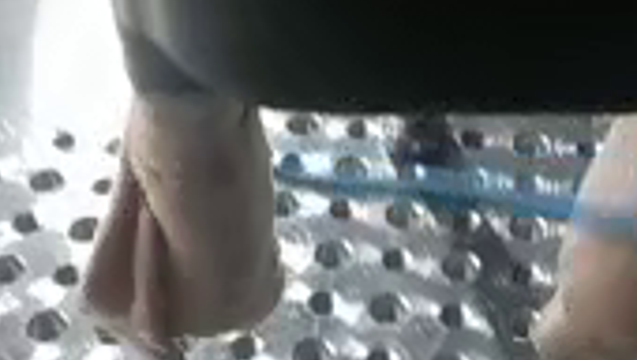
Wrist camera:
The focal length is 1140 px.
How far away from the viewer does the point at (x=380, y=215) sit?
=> Depth: 26.2cm.
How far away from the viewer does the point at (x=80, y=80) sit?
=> Depth: 30.1cm.
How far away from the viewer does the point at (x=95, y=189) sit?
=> Depth: 27.1cm.
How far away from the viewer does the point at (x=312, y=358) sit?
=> Depth: 23.4cm.
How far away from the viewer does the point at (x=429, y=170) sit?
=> Depth: 27.2cm.
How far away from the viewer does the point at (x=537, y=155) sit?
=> Depth: 27.5cm.
